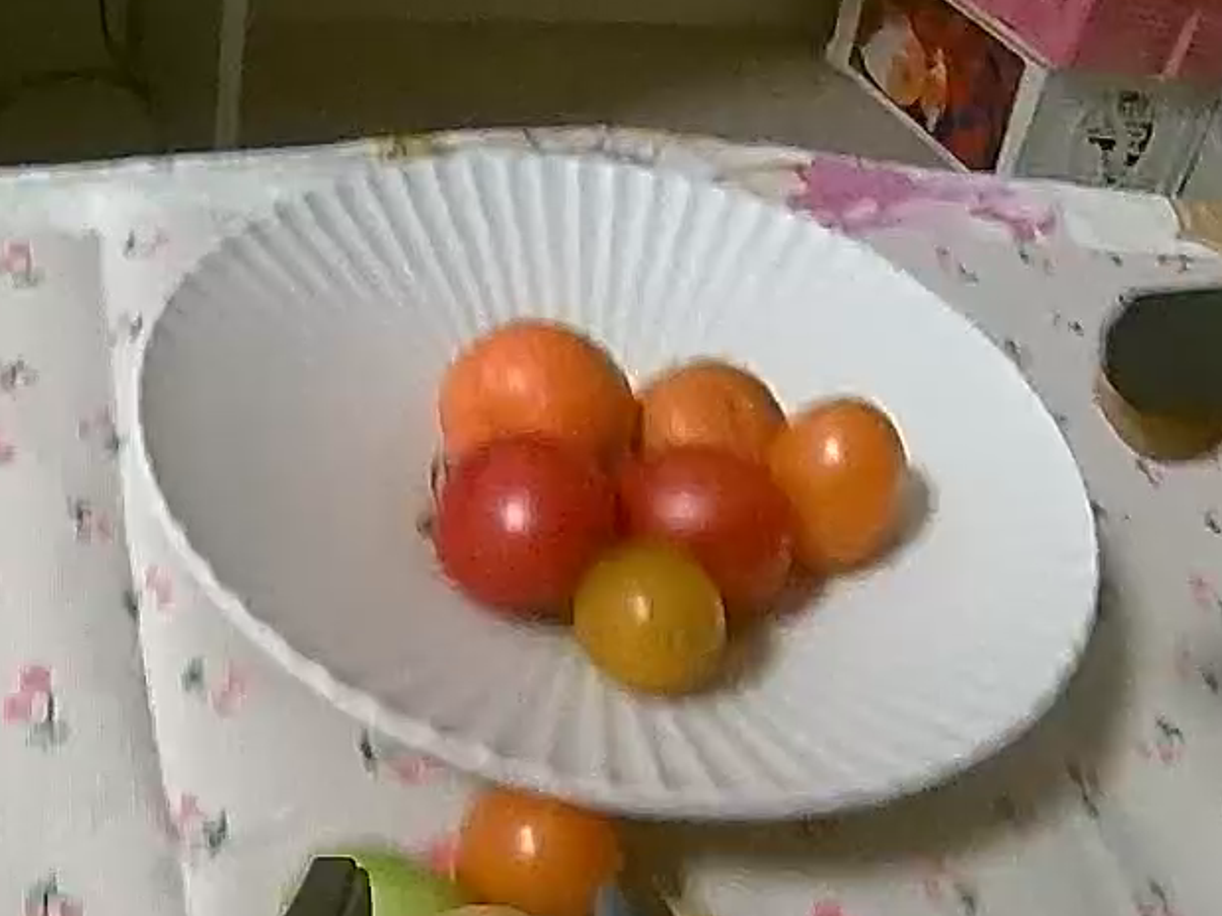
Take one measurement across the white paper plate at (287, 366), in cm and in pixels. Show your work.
Real span ≈ 20.9 cm
Edge pixels: (143, 354), (1092, 617)
Apparent span = √((1092 − 143)² + (617 − 354)²) = 985 px
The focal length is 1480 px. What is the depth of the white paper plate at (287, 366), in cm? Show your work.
Distance = focal length × real span / apparent span = 1480 × 20.9 / 985 = 31.4 cm
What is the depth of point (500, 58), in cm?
132.7
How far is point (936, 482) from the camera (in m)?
0.338
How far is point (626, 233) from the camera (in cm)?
38.5
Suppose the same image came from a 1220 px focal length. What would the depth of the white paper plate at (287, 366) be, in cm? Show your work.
Distance = focal length × real span / apparent span = 1220 × 20.9 / 985 = 25.9 cm
